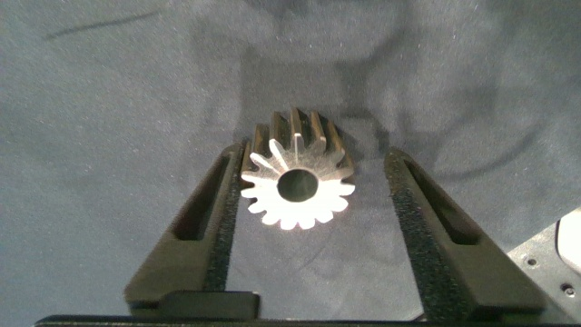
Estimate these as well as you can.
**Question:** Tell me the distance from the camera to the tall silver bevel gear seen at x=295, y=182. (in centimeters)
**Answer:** 11.4

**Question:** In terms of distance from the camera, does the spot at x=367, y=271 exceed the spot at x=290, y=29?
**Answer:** Yes

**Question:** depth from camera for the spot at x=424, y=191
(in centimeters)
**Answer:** 10.0

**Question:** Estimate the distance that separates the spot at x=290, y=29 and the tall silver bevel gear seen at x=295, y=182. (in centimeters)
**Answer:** 5.6

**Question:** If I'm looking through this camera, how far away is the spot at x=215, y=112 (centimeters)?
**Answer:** 11.8

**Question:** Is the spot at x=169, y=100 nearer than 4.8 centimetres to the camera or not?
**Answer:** No

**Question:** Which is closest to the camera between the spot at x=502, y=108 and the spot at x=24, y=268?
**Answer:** spot at x=502, y=108

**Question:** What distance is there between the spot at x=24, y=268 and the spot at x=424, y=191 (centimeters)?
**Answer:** 20.4

